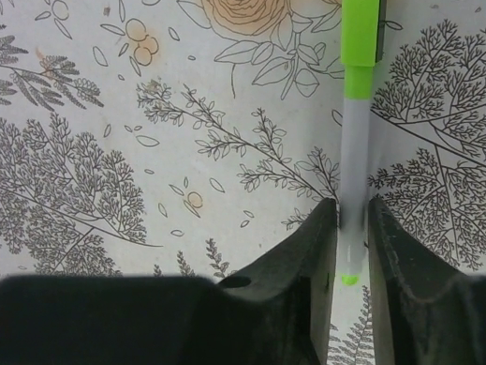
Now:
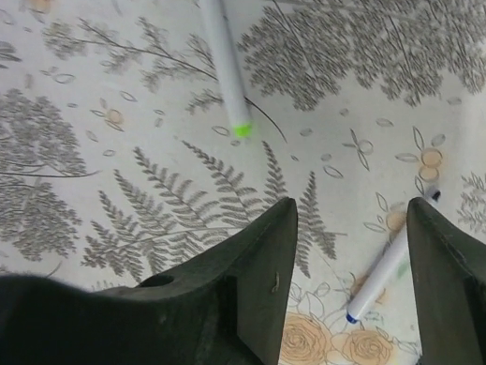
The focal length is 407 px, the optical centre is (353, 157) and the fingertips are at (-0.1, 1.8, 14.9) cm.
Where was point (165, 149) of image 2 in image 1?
[243, 252]
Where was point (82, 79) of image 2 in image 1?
[169, 149]
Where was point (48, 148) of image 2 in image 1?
[110, 204]
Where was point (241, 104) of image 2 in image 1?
[354, 249]
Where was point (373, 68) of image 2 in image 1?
out of view
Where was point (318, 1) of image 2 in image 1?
out of view
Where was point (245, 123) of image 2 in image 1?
[354, 273]
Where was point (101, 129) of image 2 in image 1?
[176, 206]
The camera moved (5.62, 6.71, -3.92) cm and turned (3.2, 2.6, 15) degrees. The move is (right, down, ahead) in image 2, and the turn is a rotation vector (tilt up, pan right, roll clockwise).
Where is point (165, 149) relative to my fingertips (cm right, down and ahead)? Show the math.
Match in image 1: (243, 252)
Lens distortion: small
Without the rotation = (243, 252) rotated by (-3.2, -2.6, -15) degrees = (253, 306)
Disparity in y = 306 - 149 = 157 px
Pixels from centre = 306 - 157 = 149 px
Depth = (focal length × move down - pixels from centre × move ahead) / disparity = (407 × 6.71 - 149 × (-3.92)) / 157 = (2730.97 - (-584.08)) / 157 = 3315.05 / 157 = 21.1 cm
Right of the camera = (x - centre x) × depth / focal length = (165 - 353) × 21.1 / 407 = -9.7 cm
Down from the camera = (y - centre y) × depth / focal length = (149 - 157) × 21.1 / 407 = -0.4 cm
From the fingertips = (right, down, depth) - fingertips = (-9.7, -0.4, 21.1) - (-0.1, 1.8, 14.9) = (-9.6, -2.2, 6.2) cm
Is that point where the fingertips would close? no
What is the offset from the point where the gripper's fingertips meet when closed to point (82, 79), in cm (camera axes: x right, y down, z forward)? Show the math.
Match in image 1: (169, 149)
Lens distortion: small
Without the rotation = (169, 149) rotated by (-3.2, -2.6, -15) degrees = (153, 223)
Disparity in y = 223 - 79 = 144 px
Pixels from centre = 223 - 157 = 66 px
Depth = (focal length × move down - pixels from centre × move ahead) / disparity = (407 × 6.71 - 66 × (-3.92)) / 144 = (2730.97 - (-258.72)) / 144 = 2989.69 / 144 = 20.8 cm
Right of the camera ≈ -14.0 cm
Down from the camera ≈ -4.1 cm
From the fingertips = (right, down, depth) - fingertips = (-14.0, -4.1, 20.8) - (-0.1, 1.8, 14.9) = (-13.9, -5.9, 5.9) cm
Is that point where the fingertips would close? no
